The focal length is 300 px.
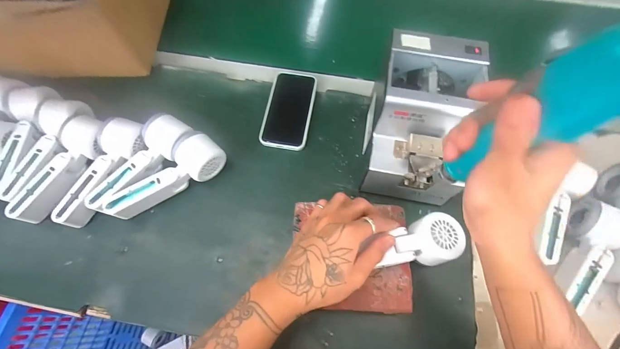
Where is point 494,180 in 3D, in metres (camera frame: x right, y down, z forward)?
(0.138, 0.004, 0.223)

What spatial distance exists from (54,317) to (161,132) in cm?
72.0

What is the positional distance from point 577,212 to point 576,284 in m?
0.110

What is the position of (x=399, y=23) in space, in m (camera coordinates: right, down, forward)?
(0.324, -0.548, 1.083)

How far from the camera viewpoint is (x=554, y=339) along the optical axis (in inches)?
9.43

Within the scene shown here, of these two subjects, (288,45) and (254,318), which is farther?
(288,45)

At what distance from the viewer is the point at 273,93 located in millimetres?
516

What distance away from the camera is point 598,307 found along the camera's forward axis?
1.258ft

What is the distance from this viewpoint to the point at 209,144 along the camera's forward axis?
0.426m

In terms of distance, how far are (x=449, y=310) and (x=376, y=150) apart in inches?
8.93

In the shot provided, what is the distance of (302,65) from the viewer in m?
1.207

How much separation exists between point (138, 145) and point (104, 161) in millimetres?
49

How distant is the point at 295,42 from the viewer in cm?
111.8

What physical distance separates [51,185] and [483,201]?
1.710ft

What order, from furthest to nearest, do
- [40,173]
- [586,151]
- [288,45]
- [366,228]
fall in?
[288,45]
[586,151]
[40,173]
[366,228]

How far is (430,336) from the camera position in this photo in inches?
14.85

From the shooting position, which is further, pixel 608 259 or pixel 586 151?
pixel 586 151

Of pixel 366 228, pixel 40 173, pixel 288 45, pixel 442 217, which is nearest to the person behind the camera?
pixel 366 228

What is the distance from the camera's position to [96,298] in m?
0.395

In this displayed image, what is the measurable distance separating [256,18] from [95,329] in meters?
1.134

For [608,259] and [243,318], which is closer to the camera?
[243,318]

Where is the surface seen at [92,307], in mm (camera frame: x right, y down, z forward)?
(-276, 169, 379)

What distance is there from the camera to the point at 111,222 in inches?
16.61
